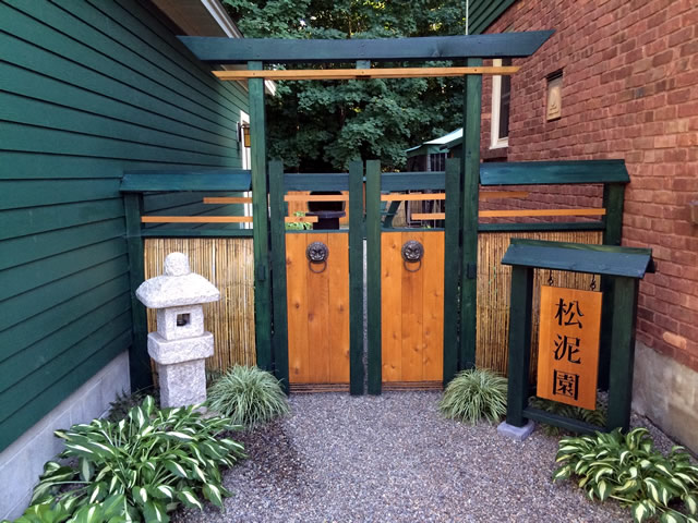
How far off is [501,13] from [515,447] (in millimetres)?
6158

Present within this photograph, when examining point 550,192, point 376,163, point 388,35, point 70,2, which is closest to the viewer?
point 70,2

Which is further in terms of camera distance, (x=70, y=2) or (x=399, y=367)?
(x=399, y=367)

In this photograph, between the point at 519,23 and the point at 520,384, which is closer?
the point at 520,384

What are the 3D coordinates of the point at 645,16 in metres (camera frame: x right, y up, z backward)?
(2.22, 1.84, -3.98)

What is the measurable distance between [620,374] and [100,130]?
13.3ft

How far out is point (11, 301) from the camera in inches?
113

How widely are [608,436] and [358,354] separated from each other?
2.03m

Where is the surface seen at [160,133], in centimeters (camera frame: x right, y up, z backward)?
(-194, 132, -546)

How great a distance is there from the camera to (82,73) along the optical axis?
375 cm

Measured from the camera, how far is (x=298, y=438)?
3.90 m

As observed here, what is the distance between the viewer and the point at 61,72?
346cm

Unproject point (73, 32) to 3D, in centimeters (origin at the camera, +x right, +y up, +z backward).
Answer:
(-188, 157, -363)

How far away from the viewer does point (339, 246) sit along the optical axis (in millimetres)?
4539

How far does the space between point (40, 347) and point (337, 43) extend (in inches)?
121

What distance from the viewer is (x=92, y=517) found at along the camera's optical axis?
8.15 feet

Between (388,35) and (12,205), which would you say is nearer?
(12,205)

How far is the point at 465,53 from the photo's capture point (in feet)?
14.0

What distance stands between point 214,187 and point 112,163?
80cm

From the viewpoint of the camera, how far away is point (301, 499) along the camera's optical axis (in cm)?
320

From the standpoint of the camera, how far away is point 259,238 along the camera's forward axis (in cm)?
446

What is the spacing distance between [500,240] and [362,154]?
15.0m

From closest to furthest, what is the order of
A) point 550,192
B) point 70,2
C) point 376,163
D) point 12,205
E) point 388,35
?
point 12,205
point 70,2
point 376,163
point 550,192
point 388,35
